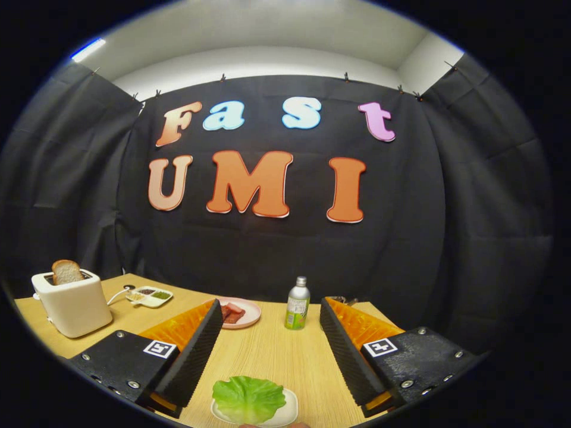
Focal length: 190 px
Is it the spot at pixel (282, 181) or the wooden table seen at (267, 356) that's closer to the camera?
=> The wooden table seen at (267, 356) is closer.
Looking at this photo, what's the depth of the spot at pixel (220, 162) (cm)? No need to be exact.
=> Approximately 82 cm.
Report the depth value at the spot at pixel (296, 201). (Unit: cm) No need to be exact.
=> 78 cm or so.
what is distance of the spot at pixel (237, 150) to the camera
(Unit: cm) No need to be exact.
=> Its depth is about 83 cm.
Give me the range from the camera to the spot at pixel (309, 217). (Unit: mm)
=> Approximately 776 mm.
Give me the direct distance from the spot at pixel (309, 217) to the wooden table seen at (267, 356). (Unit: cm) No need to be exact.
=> 59 cm
